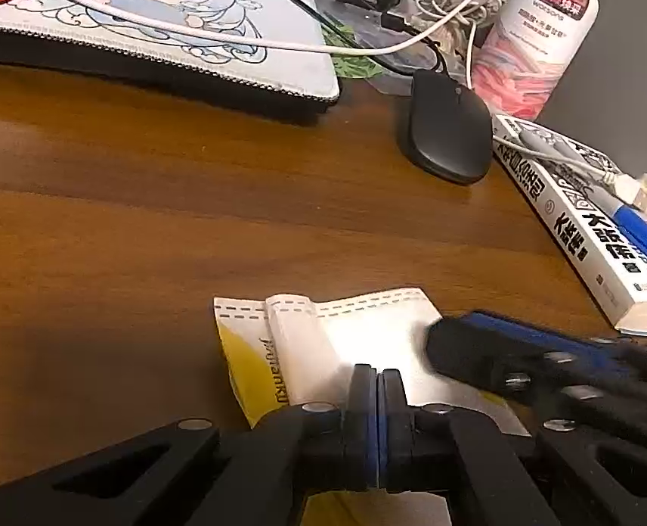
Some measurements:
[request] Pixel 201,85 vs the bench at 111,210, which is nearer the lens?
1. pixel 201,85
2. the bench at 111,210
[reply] 2. the bench at 111,210
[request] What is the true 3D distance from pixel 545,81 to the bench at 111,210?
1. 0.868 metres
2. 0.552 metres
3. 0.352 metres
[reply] 3. 0.352 metres
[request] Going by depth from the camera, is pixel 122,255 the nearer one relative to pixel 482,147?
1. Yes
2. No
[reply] 1. Yes
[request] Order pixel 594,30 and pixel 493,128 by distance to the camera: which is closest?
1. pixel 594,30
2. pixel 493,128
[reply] 2. pixel 493,128
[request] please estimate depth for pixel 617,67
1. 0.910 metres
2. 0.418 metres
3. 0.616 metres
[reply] 2. 0.418 metres
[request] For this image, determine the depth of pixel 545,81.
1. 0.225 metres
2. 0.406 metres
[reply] 2. 0.406 metres
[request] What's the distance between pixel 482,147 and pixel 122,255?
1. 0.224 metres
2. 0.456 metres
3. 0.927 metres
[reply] 1. 0.224 metres
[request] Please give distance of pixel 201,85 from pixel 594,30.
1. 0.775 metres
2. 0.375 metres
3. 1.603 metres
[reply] 2. 0.375 metres
